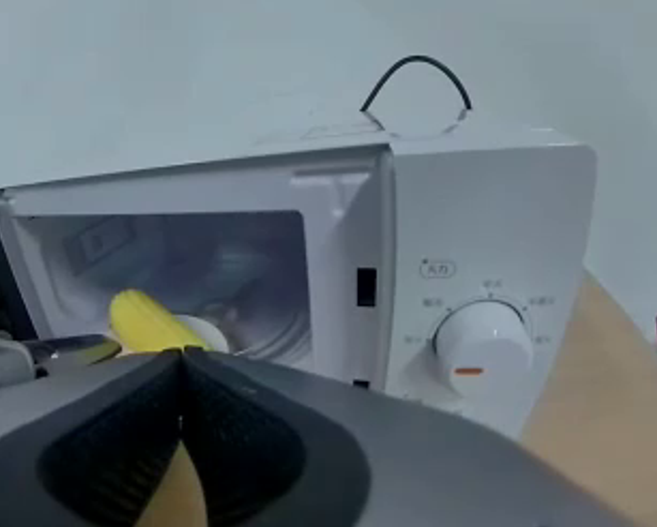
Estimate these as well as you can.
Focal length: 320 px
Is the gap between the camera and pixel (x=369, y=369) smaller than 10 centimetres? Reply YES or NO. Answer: NO
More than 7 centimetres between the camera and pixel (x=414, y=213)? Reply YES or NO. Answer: YES
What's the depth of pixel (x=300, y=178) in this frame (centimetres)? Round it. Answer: 15
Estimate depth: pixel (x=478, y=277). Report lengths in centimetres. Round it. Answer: 13
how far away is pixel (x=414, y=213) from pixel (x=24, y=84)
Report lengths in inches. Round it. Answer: 45
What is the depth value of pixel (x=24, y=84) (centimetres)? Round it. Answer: 57
